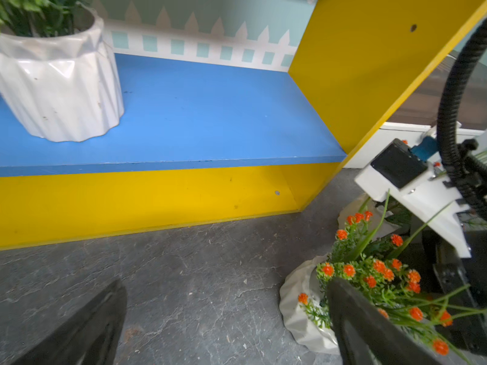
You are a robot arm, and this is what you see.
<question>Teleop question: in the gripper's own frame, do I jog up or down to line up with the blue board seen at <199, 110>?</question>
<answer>up</answer>
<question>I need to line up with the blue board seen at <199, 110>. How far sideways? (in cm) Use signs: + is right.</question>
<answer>-3.3</answer>
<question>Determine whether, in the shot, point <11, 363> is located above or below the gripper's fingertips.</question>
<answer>Below.</answer>
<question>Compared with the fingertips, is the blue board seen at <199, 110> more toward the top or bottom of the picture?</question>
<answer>Top.</answer>
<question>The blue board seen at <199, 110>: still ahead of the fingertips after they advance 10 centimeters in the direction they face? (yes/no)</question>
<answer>Yes.</answer>
